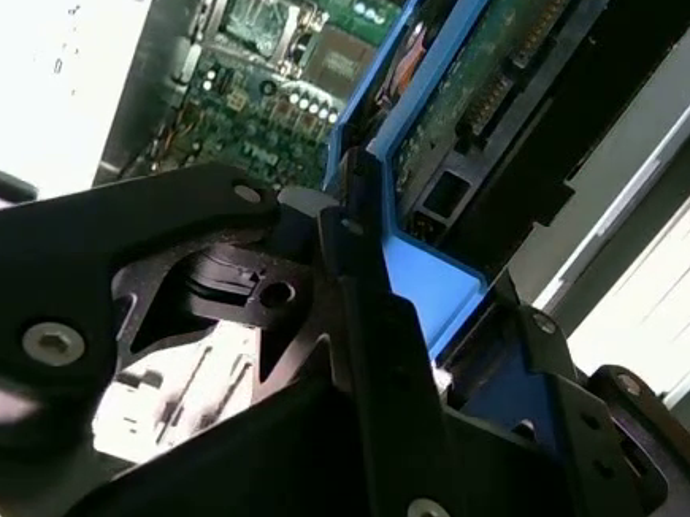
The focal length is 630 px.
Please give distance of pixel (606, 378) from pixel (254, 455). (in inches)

Close to 3.0 in.

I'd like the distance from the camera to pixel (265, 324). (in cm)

That's 11.2 cm.

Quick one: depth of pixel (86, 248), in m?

Maybe 0.082 m.

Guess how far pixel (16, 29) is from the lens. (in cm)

28.0 cm.

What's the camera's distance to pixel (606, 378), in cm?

Looks like 11.8 cm.

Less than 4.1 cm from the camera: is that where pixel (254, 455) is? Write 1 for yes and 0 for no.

0

